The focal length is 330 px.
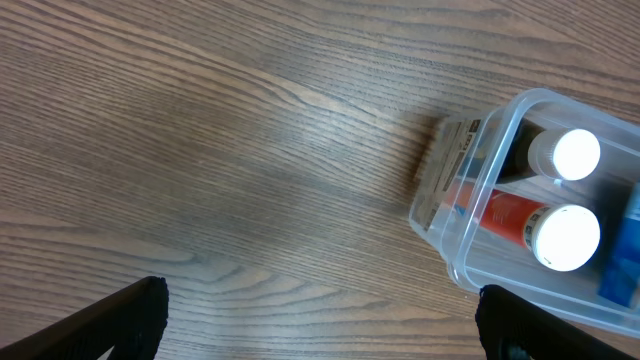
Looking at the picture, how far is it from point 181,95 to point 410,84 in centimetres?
18.7

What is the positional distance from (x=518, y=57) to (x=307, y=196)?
22.6 cm

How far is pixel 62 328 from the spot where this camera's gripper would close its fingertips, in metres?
0.059

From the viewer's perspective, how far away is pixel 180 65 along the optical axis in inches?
9.74

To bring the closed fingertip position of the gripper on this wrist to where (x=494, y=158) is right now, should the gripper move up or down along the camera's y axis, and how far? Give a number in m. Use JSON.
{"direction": "up", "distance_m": 0.047}

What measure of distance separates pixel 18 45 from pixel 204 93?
0.129m

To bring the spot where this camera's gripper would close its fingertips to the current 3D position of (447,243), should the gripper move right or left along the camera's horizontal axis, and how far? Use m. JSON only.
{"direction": "right", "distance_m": 0.084}

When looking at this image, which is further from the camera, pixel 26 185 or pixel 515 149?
pixel 26 185

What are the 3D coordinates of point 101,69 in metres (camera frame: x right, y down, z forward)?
(-0.163, -0.083, 0.239)

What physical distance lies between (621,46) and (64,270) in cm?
52.9

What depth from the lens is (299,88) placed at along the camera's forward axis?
0.865 ft

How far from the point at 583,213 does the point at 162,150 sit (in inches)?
10.81

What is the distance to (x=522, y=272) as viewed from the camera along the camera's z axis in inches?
12.82

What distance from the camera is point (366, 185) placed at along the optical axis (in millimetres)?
285

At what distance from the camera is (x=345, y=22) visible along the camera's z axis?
0.261m

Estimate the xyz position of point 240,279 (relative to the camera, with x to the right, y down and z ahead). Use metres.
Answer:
(-0.070, 0.085, 0.281)

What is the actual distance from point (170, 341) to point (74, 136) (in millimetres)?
186

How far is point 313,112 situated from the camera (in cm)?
26.8

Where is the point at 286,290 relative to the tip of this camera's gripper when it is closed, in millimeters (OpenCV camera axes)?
(-30, 64, 194)

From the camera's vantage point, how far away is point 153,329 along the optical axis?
0.088 m

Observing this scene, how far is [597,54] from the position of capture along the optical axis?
30.1cm

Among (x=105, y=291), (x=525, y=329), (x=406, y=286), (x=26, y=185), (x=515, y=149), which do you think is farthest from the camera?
(x=406, y=286)

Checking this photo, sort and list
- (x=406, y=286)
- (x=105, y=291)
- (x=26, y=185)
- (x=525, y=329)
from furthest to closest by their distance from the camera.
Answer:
(x=406, y=286), (x=105, y=291), (x=26, y=185), (x=525, y=329)

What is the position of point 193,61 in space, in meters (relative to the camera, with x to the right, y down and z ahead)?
(-0.098, -0.092, 0.248)

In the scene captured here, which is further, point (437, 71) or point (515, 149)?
point (437, 71)

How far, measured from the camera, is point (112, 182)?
9.95 inches
